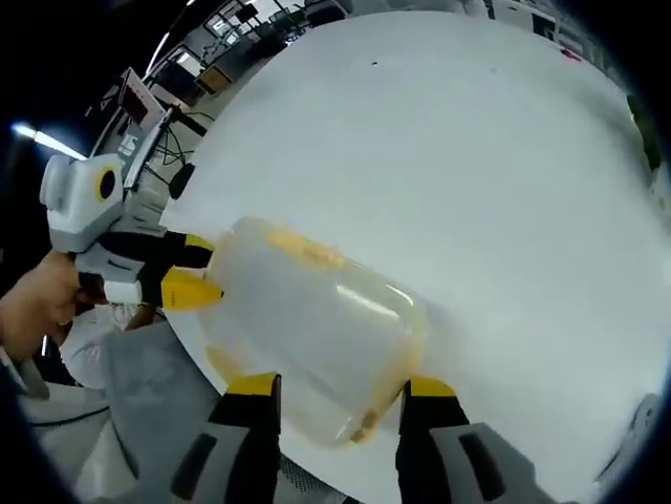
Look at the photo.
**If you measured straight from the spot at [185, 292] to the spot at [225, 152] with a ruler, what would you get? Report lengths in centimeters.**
37.3

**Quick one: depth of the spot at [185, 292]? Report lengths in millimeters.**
129

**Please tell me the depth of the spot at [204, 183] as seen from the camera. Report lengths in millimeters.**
375

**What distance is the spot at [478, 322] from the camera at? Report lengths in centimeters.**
14.5

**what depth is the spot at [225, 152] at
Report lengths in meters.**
0.369

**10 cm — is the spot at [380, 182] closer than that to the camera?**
no

